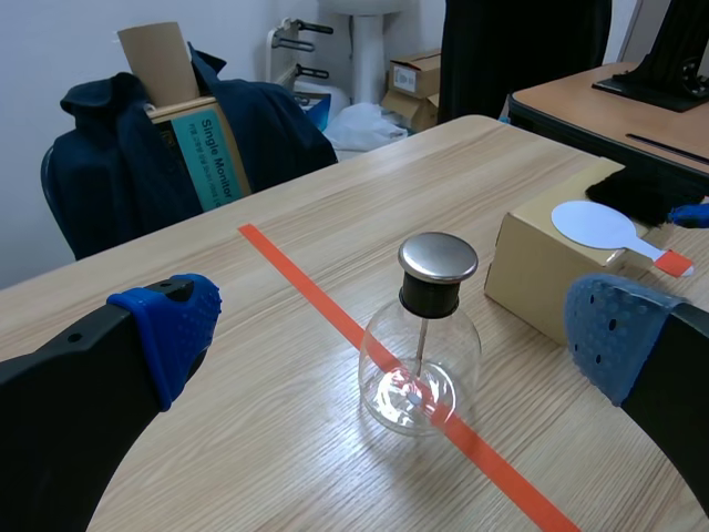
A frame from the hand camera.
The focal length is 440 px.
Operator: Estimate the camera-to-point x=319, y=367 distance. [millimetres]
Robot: 393 mm
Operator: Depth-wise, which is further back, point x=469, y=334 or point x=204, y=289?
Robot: Point x=469, y=334
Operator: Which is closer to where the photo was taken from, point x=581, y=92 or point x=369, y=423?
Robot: Point x=369, y=423
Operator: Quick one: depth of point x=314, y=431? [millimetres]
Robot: 347 mm
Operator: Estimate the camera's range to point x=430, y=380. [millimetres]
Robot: 307 mm
